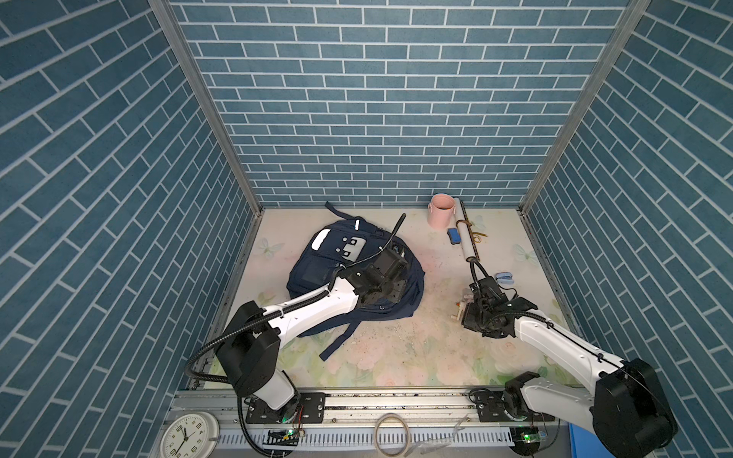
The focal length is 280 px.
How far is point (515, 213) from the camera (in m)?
1.24
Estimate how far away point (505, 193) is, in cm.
123.0
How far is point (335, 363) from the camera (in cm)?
83.0
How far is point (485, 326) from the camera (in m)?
0.73
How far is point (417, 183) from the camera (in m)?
1.18
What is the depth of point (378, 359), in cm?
83.9
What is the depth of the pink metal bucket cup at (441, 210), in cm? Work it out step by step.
True size ~ 14.8 cm
Edges: (441, 192), (441, 228)
Apparent size = 228 - 192 = 36 px
Distance = focal length * true size / apparent size = 280 * 14.8 / 36 = 115.1 cm
